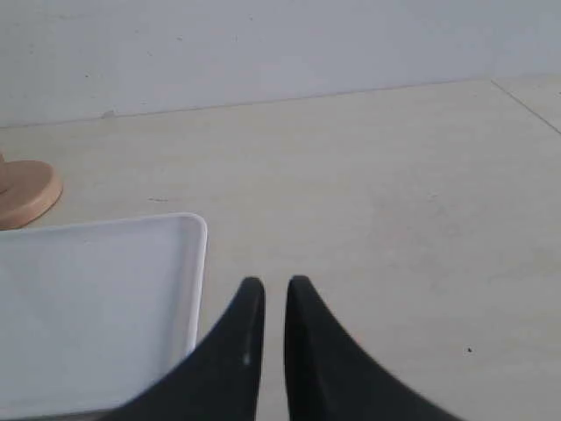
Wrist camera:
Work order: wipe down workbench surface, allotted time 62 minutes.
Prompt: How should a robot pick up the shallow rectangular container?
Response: Grip it by the rim and keep it level

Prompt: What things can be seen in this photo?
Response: A pale tray, a round tan object, a light tabletop and dark gripper tips

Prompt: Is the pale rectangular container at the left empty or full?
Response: Empty, as far as visible

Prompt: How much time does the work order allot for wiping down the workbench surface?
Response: The work order allots 62 minutes.

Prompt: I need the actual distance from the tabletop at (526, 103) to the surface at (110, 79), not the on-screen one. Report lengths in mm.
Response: Best guess: 583 mm.

